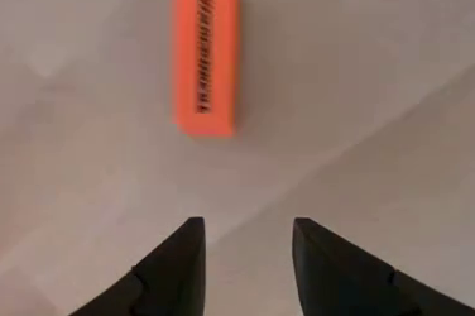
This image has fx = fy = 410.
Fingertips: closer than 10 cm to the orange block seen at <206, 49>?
Yes.
